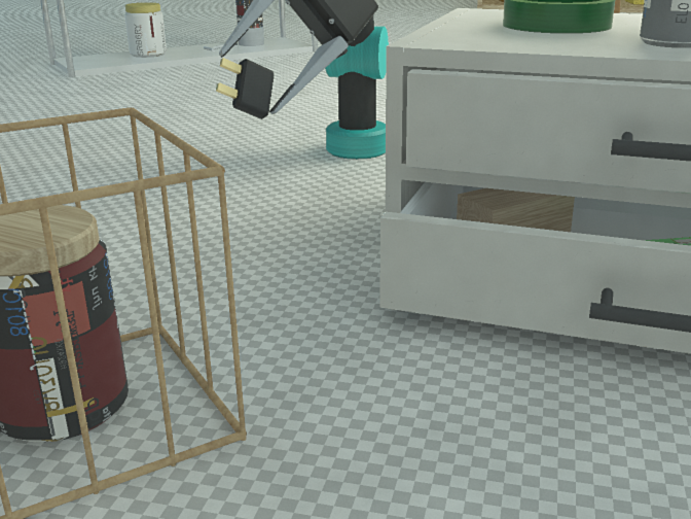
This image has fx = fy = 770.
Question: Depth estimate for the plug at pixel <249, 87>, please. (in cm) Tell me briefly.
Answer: In camera coordinates, the plug at pixel <249, 87> has a depth of 63.2 centimeters.

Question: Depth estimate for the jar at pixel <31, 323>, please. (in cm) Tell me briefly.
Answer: The jar at pixel <31, 323> lies at roughly 44.5 centimeters from the camera.

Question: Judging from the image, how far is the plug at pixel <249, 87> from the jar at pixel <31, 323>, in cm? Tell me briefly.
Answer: Going straight from the plug at pixel <249, 87> to the jar at pixel <31, 323> covers 27.7 centimeters.

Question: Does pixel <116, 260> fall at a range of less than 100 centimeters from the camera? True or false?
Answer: True

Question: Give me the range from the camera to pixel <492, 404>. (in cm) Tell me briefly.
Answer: Relative to the camera, pixel <492, 404> sits at a depth of 51.1 centimeters.

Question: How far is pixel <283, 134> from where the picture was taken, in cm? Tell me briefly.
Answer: From where the picture was taken, pixel <283, 134> is about 113.5 centimeters away.

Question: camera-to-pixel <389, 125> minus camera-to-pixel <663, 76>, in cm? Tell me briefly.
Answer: Depth-wise, pixel <389, 125> exceeds pixel <663, 76> by 8.4 centimeters.

